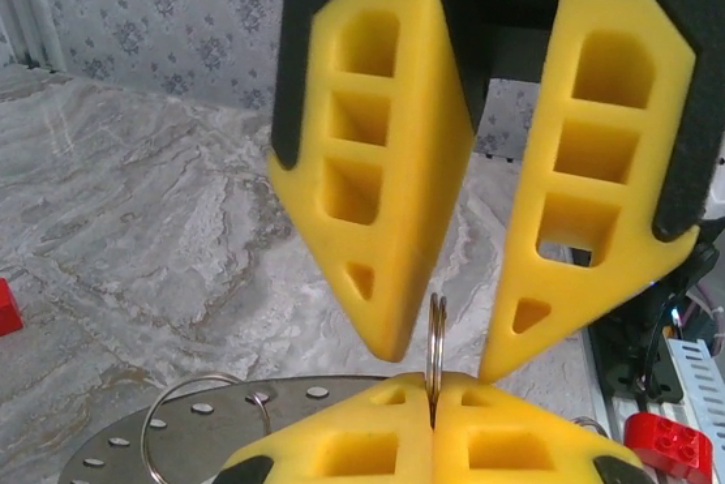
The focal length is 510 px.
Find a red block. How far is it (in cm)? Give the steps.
Position in the image: (668, 446)
Edge pixels: (662, 471), (680, 425)
Size in the image = √((680 - 662)² + (471 - 425)²) = 49 px
True size ≈ 3.7 cm
Distance = focal length × true size / size in the image = 510 × 3.7 / 49 = 38.5 cm
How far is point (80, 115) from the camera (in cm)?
59.6
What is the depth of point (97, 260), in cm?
43.9
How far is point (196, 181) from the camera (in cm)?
54.0
